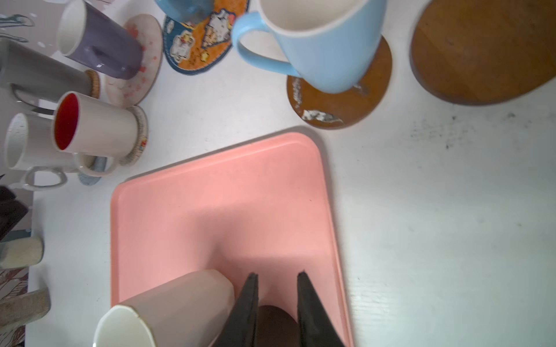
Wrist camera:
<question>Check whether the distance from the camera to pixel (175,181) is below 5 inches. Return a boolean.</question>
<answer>False</answer>
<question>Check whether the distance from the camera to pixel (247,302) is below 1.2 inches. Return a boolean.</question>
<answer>False</answer>
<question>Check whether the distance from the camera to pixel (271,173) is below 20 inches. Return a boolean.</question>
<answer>True</answer>
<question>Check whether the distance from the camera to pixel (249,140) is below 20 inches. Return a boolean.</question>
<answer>True</answer>
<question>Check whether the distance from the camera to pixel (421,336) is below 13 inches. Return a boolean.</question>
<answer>True</answer>
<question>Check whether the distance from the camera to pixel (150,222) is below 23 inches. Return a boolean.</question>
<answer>True</answer>
